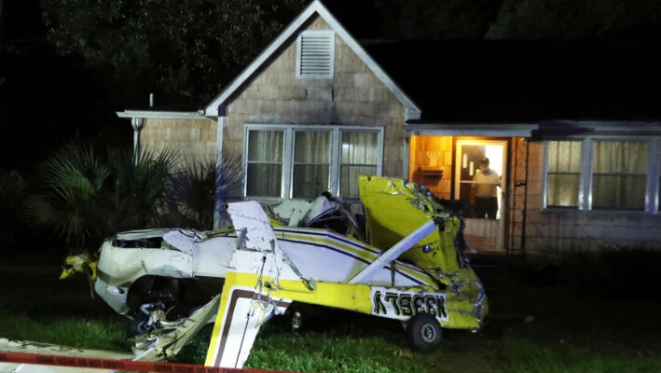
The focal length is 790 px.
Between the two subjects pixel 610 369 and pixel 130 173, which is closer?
pixel 610 369

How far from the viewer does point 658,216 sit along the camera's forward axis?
13641 mm

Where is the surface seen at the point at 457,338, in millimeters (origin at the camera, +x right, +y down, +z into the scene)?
(1510, 1804, 9375)

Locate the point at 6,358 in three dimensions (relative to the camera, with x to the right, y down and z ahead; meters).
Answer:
(-2.30, 1.22, 5.59)

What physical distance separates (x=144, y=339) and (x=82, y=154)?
702 centimetres

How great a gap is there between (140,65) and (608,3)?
56.9ft

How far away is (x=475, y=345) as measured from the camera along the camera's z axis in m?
9.00

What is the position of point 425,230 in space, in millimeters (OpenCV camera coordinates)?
(1030, 479, 8523)

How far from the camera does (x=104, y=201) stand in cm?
1315

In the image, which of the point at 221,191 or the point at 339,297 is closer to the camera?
the point at 339,297

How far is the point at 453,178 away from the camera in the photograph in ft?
51.5

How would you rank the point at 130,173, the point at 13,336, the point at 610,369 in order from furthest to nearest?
the point at 130,173
the point at 13,336
the point at 610,369

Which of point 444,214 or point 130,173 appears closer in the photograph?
point 444,214

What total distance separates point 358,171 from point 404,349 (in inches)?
246

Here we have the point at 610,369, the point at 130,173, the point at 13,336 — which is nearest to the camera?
the point at 610,369

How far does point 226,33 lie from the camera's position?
2375cm

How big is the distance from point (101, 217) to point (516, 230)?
735 centimetres

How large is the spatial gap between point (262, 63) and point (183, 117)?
7.21ft

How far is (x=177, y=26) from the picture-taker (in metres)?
24.1

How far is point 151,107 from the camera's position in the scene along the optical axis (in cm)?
1605

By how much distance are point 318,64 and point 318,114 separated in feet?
2.96

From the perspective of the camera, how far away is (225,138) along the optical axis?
14836 millimetres

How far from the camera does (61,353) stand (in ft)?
26.6
